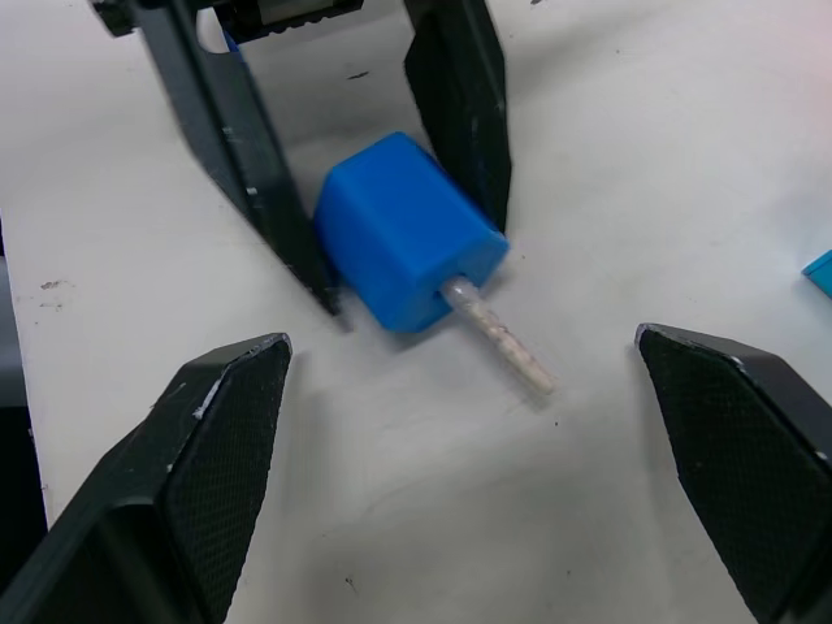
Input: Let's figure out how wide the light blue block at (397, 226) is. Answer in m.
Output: 0.030 m.
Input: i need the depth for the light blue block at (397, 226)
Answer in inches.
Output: 3.9 in.
